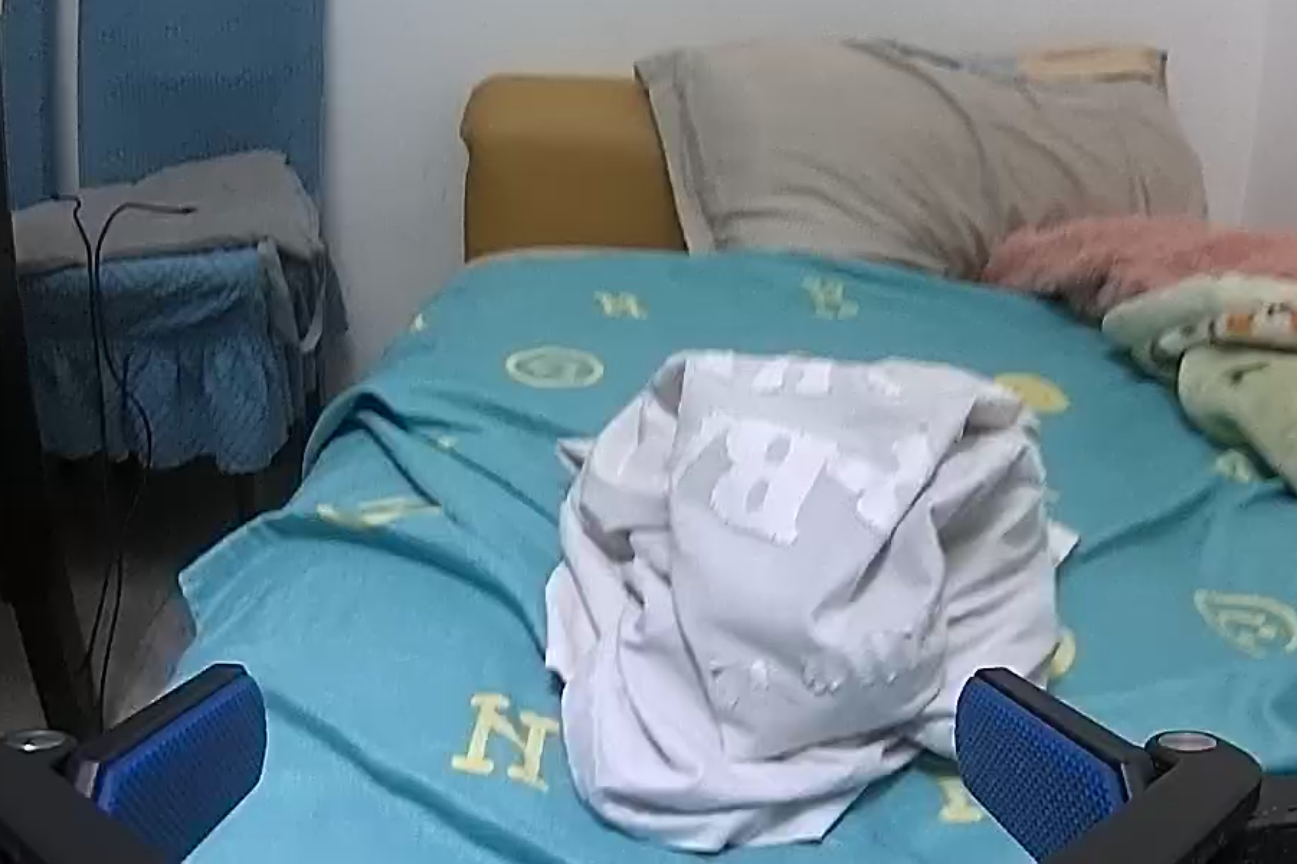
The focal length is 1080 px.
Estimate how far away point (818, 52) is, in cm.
120.3
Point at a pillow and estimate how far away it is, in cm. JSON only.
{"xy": [922, 151], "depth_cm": 115.2}
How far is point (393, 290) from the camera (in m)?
1.462
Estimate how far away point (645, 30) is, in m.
1.321
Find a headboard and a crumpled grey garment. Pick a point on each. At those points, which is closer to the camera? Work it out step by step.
Headboard: at (554, 166), depth ≈ 124.3 cm
Crumpled grey garment: at (799, 569), depth ≈ 42.3 cm
Depths: 42.3 < 124.3
Closer to the camera: crumpled grey garment
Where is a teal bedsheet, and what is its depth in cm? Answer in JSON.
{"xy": [389, 612], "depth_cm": 51.7}
